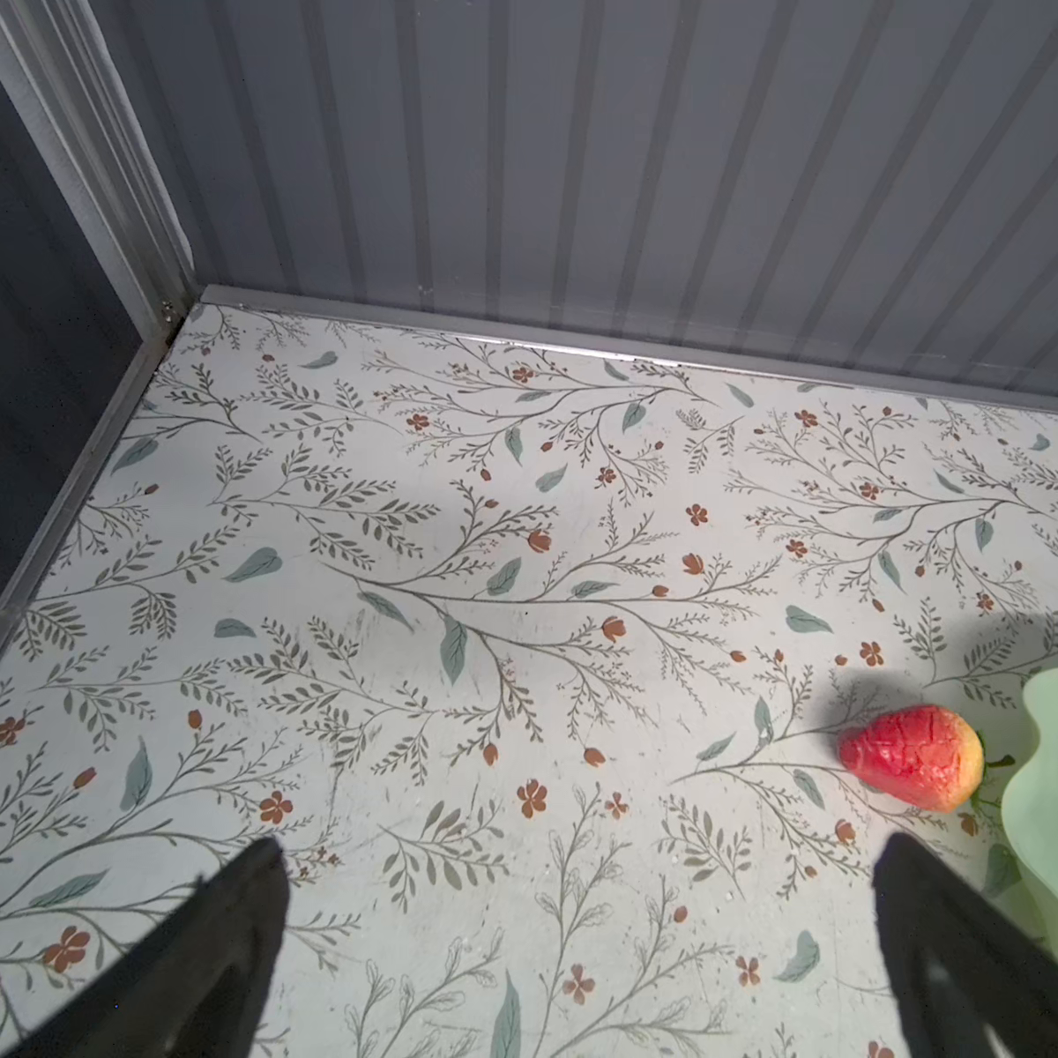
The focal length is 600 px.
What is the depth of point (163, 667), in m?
0.32
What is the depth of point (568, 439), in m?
0.45
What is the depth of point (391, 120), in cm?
40.8
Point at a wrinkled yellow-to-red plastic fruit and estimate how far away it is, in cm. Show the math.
Pixel: (916, 755)
Edge pixels: (894, 796), (935, 705)
Apparent span = √((935 − 894)² + (796 − 705)²) = 100 px
True span ≈ 5.0 cm
Distance from the camera = focal length × true span ÷ apparent span = 600 × 5.0 ÷ 100 = 30.0 cm
